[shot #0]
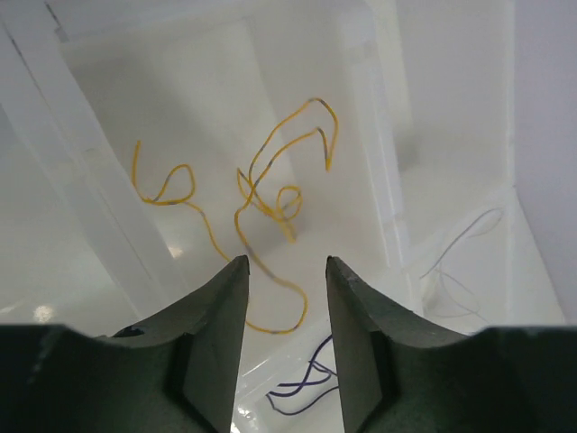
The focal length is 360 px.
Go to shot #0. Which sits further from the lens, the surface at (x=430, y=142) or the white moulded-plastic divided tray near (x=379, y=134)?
surface at (x=430, y=142)
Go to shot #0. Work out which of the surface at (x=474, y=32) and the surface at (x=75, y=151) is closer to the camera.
surface at (x=75, y=151)
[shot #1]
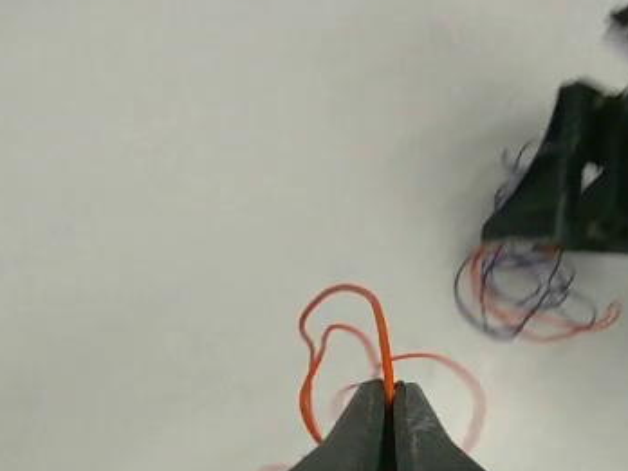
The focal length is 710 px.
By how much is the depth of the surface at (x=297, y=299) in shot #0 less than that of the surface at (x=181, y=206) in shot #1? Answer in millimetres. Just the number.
333
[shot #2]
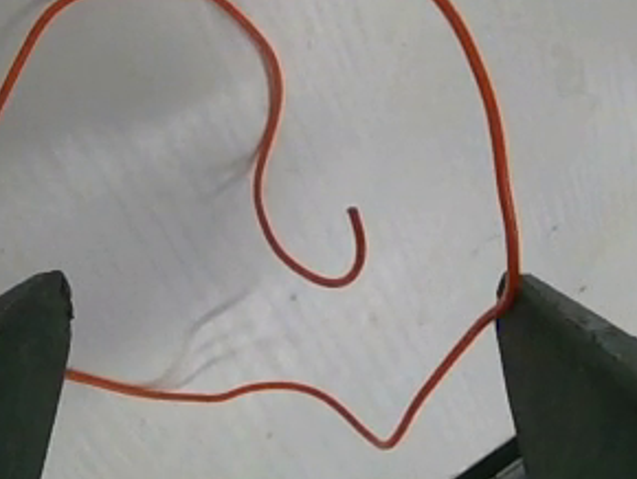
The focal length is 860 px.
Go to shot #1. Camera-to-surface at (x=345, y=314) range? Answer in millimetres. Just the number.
509
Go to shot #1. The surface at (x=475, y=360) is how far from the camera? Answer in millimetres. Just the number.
501
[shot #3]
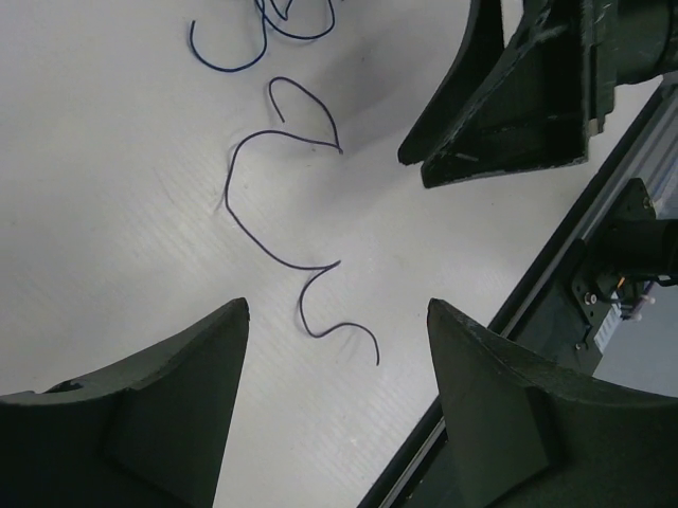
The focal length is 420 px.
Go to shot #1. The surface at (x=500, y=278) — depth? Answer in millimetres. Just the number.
530
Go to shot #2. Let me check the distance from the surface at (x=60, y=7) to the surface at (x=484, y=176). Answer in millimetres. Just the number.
123
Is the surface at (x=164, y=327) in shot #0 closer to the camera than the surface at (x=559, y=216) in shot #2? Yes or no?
Yes
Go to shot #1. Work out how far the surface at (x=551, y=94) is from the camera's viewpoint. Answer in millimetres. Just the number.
606
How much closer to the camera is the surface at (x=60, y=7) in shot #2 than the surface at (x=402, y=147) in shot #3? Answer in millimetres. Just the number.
109
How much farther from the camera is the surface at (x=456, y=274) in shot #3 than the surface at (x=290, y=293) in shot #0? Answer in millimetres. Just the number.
166
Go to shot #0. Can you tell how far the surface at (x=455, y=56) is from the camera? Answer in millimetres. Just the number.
236
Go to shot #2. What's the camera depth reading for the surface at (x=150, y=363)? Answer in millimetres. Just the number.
215
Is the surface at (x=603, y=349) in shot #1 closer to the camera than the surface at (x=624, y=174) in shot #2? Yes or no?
No
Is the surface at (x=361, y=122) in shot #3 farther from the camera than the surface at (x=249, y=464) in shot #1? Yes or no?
No
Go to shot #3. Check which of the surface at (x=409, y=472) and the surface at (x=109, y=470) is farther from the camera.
surface at (x=409, y=472)
